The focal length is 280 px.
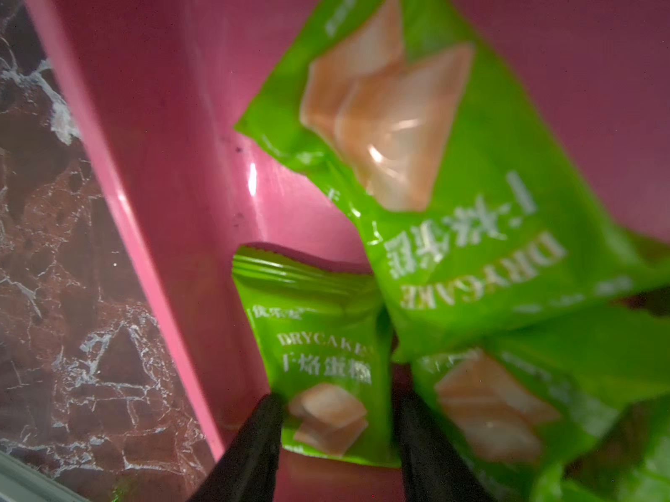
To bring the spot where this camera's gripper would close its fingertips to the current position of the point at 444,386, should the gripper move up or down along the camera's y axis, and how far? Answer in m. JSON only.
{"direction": "up", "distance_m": 0.017}

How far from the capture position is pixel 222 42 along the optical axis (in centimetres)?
6.8

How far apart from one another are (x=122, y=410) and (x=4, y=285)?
0.126 meters

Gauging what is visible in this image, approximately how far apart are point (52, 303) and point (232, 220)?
206 millimetres

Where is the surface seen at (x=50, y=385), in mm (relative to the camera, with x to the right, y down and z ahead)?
(-208, 91, 210)

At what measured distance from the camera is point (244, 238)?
0.088 metres

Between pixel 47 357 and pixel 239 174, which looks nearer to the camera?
pixel 239 174

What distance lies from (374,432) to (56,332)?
23.7cm

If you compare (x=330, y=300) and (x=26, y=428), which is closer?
(x=330, y=300)

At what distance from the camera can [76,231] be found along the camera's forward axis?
18.4cm

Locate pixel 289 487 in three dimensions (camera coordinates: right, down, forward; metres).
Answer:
(-0.016, 0.079, 0.102)

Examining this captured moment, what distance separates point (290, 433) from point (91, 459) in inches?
8.38

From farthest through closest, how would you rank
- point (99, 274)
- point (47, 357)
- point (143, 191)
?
1. point (47, 357)
2. point (99, 274)
3. point (143, 191)

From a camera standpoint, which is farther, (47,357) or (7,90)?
(47,357)

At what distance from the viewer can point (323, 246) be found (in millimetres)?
85

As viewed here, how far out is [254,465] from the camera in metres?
0.067

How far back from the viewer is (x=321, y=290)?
0.081 m

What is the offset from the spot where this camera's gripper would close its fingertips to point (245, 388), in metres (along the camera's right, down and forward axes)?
(-0.034, -0.003, 0.006)

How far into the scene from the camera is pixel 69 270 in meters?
0.190

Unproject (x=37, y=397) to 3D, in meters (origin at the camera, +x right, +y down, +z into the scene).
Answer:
(-0.223, 0.103, 0.216)

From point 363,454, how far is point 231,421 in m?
0.045

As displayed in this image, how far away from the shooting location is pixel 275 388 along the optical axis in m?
0.092

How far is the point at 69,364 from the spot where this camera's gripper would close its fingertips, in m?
0.218

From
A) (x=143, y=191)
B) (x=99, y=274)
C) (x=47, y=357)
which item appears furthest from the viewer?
(x=47, y=357)

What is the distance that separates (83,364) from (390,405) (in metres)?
0.223

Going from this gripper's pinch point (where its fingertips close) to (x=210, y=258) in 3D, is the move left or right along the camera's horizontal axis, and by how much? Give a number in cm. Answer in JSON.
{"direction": "left", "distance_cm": 3.7}

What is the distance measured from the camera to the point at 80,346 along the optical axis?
0.645ft
